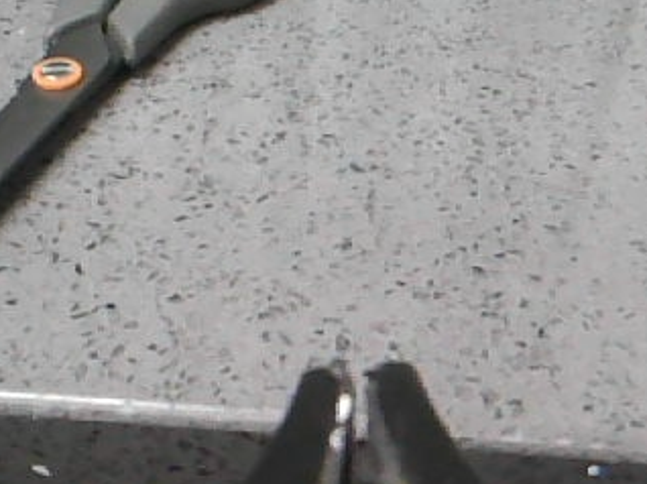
(1) Which object, point <436, 277> or the scissors at <100, 25>, has more distance to the camera?
(A) the scissors at <100, 25>
(B) point <436, 277>
Solution: A
(2) What depth does the camera see point <621, 200> at?
(A) 21.5 cm
(B) 38.3 cm
Solution: A
(3) Find the depth of point <511, 72>.
(A) 25.2 cm
(B) 45.9 cm
(C) 83.7 cm
(D) 13.8 cm
Solution: A
(4) Check which of point <393, 393> and point <639, 98> is farther from the camera.
(A) point <639, 98>
(B) point <393, 393>
Solution: A
